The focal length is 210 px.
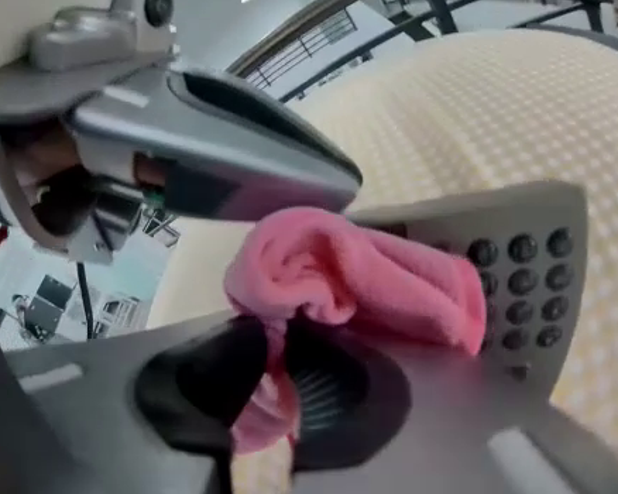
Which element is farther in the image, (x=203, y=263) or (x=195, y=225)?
(x=195, y=225)

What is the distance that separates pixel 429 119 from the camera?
237 millimetres

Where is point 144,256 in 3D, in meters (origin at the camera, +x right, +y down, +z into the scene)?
(-1.224, 0.116, 1.351)

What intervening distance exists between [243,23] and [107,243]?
22.053 feet

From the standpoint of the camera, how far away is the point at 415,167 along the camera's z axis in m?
0.222

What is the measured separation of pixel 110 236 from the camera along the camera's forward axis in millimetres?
82

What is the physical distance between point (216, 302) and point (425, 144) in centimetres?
35.7

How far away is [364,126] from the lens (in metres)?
0.312

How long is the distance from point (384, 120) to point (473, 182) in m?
0.187

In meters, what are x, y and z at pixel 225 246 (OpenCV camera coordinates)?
(-0.154, 0.002, 0.377)

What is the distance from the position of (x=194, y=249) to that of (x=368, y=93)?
507mm

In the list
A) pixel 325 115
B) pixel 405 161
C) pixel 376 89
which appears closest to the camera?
pixel 405 161

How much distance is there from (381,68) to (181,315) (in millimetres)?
684

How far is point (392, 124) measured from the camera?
276mm

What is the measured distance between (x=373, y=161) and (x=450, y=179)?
10.5cm

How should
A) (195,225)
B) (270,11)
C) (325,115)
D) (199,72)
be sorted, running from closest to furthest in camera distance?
1. (199,72)
2. (325,115)
3. (195,225)
4. (270,11)

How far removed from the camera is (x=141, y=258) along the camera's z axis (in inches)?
53.58

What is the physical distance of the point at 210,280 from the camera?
1.139 feet

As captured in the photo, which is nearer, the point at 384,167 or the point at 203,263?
the point at 384,167

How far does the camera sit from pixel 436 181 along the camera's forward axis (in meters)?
0.199

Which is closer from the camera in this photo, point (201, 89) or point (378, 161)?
point (201, 89)

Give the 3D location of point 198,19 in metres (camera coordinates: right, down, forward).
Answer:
(-2.555, -5.418, 2.904)

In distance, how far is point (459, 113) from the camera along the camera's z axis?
21.7cm
